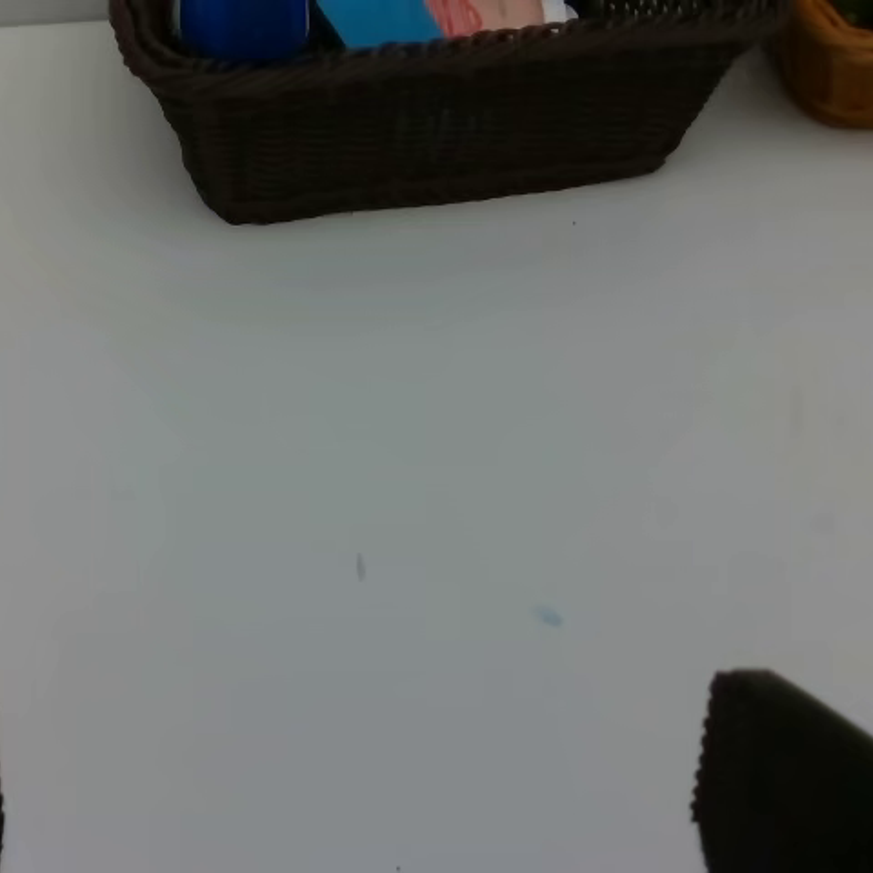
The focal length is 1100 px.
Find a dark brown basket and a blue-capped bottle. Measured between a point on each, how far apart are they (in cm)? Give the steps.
Dark brown basket: pixel (586, 100), depth ~ 47.5 cm
Blue-capped bottle: pixel (239, 37), depth ~ 45.8 cm
Difference across the image ~ 14.9 cm
Depth difference = 47.5 - 45.8 = 1.7 cm
Straight-line distance = sqrt(difference across the image**2 + depth difference**2) = sqrt(14.9**2 + 1.7**2) = 15.0 cm
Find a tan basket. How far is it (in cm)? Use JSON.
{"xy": [832, 62], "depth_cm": 52.4}
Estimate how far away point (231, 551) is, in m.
0.404
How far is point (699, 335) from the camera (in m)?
0.475
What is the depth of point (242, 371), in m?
0.461
